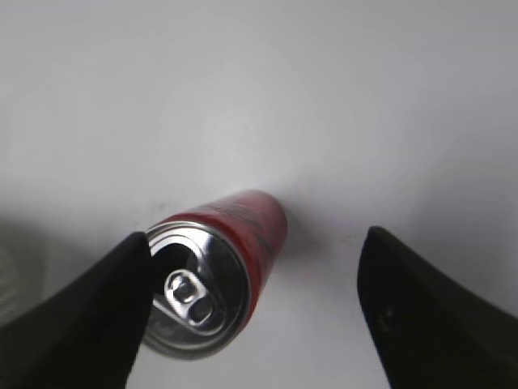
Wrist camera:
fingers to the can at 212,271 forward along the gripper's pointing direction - 6 mm.
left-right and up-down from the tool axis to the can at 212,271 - Left by 14 mm, down by 8 mm.
